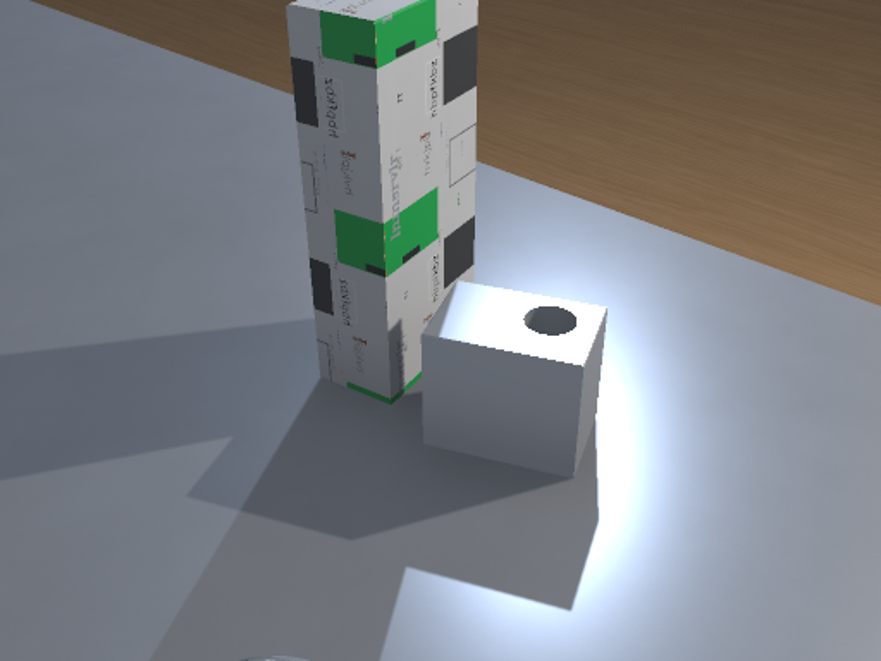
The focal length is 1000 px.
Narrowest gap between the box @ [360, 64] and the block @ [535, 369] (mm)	15
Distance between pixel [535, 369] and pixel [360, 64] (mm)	124
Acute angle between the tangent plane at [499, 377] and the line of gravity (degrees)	0
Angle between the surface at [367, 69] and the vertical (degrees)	0
